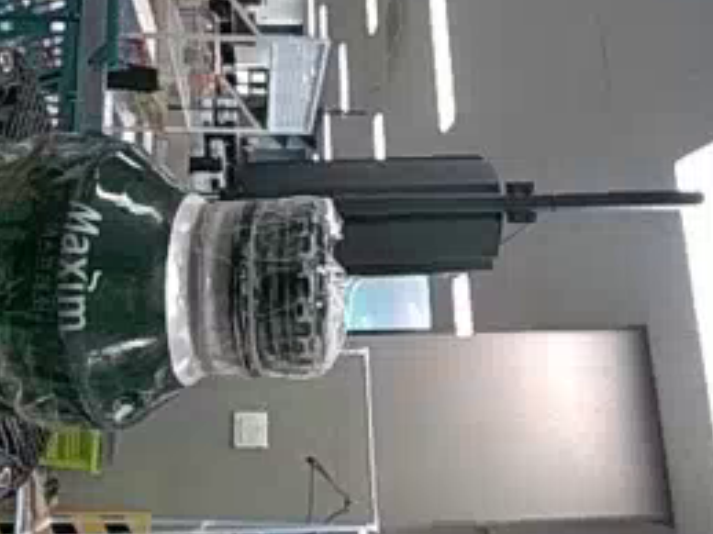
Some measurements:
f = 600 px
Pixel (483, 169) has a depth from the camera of 1.76 metres.
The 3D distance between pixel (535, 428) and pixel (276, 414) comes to 0.97 metres.
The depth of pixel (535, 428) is 2.34 metres.
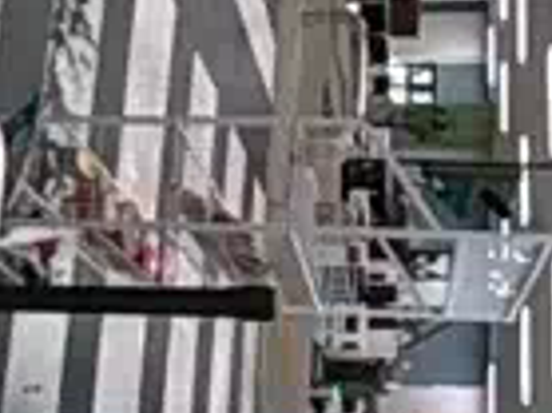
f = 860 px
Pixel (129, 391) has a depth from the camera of 3.20 metres.
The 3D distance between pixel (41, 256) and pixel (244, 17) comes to 3.51 metres.
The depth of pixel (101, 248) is 2.08 metres.
